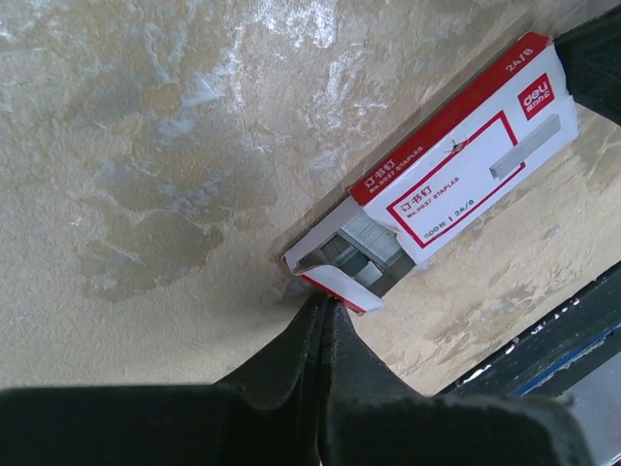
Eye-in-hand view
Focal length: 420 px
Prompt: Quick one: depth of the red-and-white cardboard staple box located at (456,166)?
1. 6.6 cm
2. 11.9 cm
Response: 2

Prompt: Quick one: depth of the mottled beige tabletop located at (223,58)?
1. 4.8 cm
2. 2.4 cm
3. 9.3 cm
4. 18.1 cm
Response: 3

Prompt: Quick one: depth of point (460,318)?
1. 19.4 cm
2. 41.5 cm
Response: 1

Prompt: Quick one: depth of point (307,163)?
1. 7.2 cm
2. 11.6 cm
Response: 2

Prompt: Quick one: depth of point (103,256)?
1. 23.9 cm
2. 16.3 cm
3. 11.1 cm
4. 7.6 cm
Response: 3

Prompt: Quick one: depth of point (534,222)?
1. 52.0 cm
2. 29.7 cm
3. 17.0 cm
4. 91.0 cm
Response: 3

